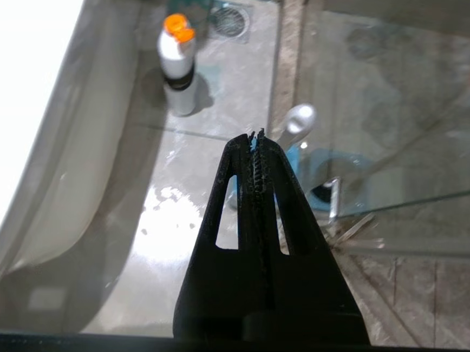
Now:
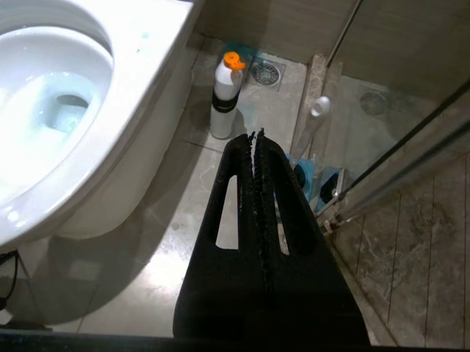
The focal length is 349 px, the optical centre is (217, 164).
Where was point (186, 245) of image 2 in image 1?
[160, 253]
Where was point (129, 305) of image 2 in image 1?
[106, 329]
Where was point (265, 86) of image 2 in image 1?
[229, 38]
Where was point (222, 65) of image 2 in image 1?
[165, 33]
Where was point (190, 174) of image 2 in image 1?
[153, 166]
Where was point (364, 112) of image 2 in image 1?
[352, 56]
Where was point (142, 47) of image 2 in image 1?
[24, 49]
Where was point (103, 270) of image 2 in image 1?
[69, 295]
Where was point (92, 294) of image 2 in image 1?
[61, 325]
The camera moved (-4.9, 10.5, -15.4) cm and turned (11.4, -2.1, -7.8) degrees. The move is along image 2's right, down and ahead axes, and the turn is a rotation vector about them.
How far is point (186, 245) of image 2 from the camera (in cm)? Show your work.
Same point in image 1: (160, 253)
Lens distortion: small
Corrected for the turn = (160, 253) rotated by (-11.4, 2.1, 7.8) degrees = (152, 322)
Disparity in y = 322 - 245 = 77 px
Pixels from centre = 322 - 164 = 158 px
Depth = (focal length * move down - pixels from centre * move ahead) / disparity = (349 * 10.5 - 158 * (-15.4)) / 77 = (3664.5 - (-2433.2)) / 77 = 6097.7 / 77 = 79.2 cm
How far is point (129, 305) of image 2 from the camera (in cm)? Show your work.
Same point in image 1: (106, 329)
Lens distortion: small
Corrected for the turn = (106, 329) rotated by (-11.4, 2.1, 7.8) degrees = (79, 402)
Disparity in y = 402 - 305 = 97 px
Pixels from centre = 402 - 164 = 238 px
Depth = (focal length * move down - pixels from centre * move ahead) / disparity = (349 * 10.5 - 238 * (-15.4)) / 97 = (3664.5 - (-3665.2)) / 97 = 7329.7 / 97 = 75.6 cm
